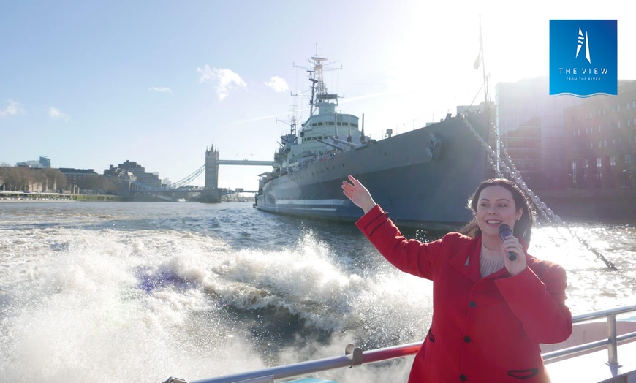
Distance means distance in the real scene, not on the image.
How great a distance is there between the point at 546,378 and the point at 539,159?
62.9 m

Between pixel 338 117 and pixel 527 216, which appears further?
pixel 338 117

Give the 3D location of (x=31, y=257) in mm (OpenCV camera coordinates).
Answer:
(-7466, 1726, 9906)

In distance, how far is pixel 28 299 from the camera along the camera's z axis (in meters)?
6.24

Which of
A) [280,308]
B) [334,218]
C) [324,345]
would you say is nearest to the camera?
[324,345]

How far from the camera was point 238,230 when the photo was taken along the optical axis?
21.6m

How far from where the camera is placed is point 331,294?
7129 mm

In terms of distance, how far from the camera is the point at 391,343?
206 inches

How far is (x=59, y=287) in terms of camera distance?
666 cm

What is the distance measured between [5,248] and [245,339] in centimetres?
1016

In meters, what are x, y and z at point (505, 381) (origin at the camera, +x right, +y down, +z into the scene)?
(0.62, 0.63, 1.25)

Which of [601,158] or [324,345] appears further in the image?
[601,158]

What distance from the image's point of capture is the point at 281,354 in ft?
16.3

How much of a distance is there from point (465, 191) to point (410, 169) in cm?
274

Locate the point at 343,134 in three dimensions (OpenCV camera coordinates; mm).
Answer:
(2190, -4919, 32969)

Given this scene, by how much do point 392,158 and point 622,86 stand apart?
44.3 m

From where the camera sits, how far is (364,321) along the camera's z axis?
5.88m

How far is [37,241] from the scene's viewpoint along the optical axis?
13211 millimetres

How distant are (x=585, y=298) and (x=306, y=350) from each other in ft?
20.7

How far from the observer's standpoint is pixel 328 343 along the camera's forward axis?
529 cm

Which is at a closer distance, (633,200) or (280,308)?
(280,308)

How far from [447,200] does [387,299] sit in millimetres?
11713

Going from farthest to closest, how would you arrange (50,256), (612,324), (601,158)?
(601,158) → (50,256) → (612,324)
